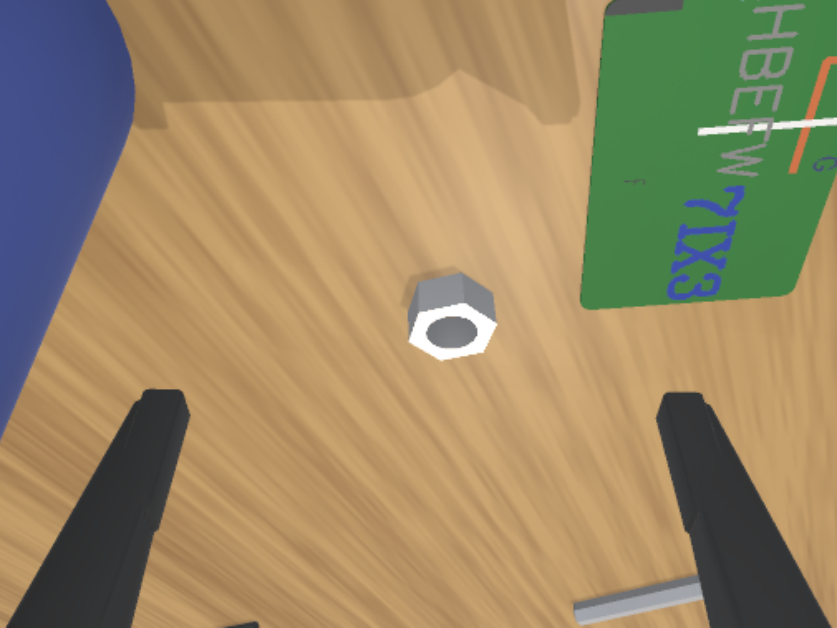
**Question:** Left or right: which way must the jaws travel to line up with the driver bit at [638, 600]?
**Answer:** right

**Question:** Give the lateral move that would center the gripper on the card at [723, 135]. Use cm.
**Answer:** right: 6.2 cm

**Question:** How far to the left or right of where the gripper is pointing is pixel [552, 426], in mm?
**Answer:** right: 38 mm

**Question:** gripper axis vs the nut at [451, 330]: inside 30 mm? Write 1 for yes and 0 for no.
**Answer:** 0

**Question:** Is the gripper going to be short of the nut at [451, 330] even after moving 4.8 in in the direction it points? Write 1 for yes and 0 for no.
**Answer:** 0

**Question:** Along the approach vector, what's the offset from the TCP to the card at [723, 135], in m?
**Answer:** 0.061 m

